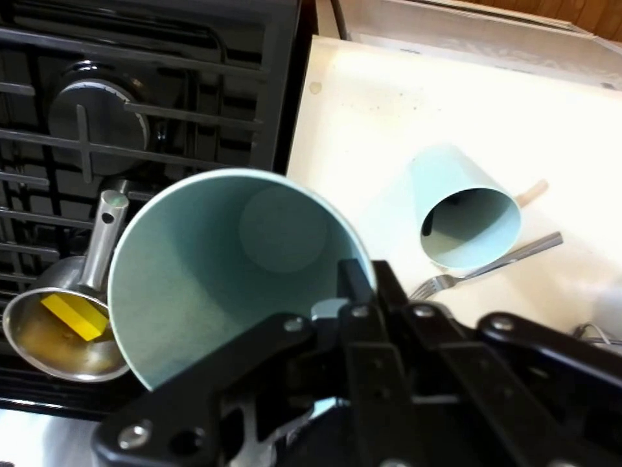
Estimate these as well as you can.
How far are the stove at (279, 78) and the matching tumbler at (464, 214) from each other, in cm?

23.4

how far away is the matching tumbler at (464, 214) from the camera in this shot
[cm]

50.7

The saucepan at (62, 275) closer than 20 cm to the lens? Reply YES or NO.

NO.

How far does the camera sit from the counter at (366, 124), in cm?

50.8

